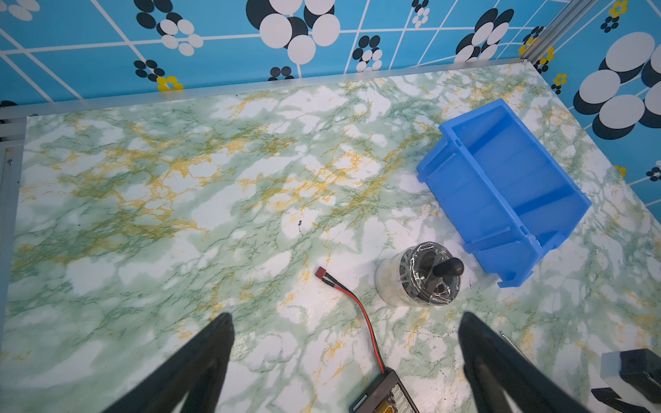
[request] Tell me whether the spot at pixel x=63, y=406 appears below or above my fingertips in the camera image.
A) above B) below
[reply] B
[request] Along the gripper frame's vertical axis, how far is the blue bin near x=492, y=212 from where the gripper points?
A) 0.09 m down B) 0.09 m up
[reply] A
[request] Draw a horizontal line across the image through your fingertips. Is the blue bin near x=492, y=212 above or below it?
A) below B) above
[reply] B
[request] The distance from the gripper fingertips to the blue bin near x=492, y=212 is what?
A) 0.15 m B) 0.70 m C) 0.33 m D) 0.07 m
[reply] C
